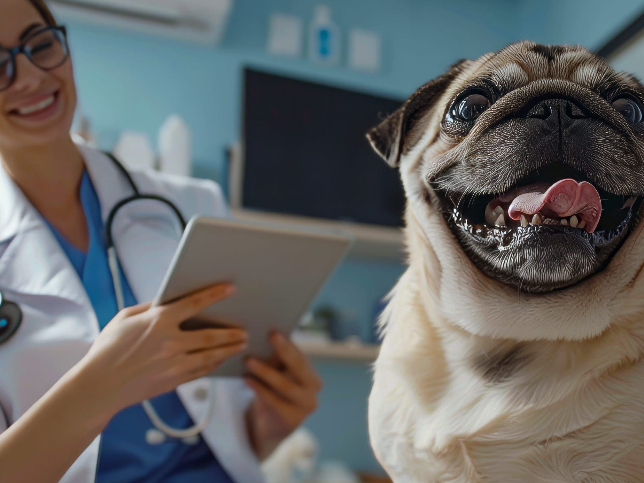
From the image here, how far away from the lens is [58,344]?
60 cm

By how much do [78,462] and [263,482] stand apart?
0.36m

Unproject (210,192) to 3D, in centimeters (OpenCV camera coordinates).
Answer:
(-20, -9, 105)

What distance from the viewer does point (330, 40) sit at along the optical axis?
9.07ft

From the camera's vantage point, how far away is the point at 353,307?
2570mm

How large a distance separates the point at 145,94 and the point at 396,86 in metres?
1.23

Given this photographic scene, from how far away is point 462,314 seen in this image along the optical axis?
0.49 meters

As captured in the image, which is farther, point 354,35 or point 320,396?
point 354,35

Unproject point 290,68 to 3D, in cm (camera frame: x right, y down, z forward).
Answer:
(-15, -83, 277)

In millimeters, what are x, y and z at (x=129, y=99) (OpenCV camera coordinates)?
(-832, -615, 2469)

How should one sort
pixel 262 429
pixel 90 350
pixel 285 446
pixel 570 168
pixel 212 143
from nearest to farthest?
pixel 570 168 → pixel 90 350 → pixel 262 429 → pixel 285 446 → pixel 212 143

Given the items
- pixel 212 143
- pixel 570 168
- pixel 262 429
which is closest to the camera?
pixel 570 168

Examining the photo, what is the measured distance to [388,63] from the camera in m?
2.92

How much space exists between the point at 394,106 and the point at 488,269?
0.41m

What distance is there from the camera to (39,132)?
0.61 m

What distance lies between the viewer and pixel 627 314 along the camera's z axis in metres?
0.45

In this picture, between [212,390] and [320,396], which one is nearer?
[212,390]

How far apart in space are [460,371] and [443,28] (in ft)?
9.06

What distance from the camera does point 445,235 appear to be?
49cm

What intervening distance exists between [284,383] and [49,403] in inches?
16.0

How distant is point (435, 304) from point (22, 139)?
0.46m

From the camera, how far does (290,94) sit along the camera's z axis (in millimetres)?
2231

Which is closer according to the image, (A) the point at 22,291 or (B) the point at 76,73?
(A) the point at 22,291
